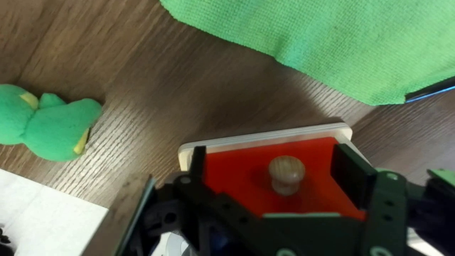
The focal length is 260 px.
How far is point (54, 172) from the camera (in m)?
0.219
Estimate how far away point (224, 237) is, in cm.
8.4
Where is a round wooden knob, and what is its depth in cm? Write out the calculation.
Pixel: (286, 167)
Endpoints: (286, 155), (286, 195)
Span in the image = 195 - 155 = 40 px
Actual span ≈ 2.5 cm
Distance = focal length * actual span / span in the image = 260 * 2.5 / 40 = 16.2 cm
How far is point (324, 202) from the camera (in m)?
0.160
